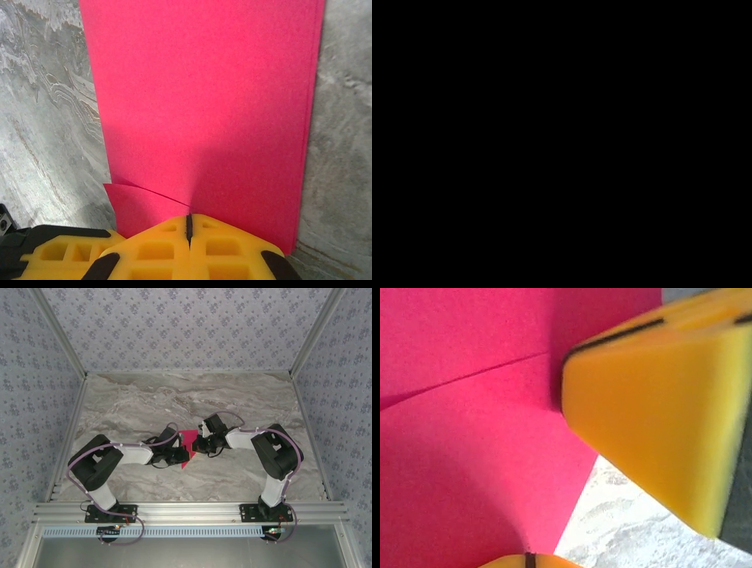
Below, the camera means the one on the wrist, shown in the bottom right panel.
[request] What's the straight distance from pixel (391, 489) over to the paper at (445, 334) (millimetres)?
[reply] 29 mm
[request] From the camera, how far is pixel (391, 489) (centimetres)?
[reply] 6.7 cm
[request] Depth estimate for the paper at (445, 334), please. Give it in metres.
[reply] 0.069 m
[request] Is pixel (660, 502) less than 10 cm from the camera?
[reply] yep
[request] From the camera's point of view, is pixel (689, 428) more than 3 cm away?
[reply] yep
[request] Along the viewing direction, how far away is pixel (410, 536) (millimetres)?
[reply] 71 mm
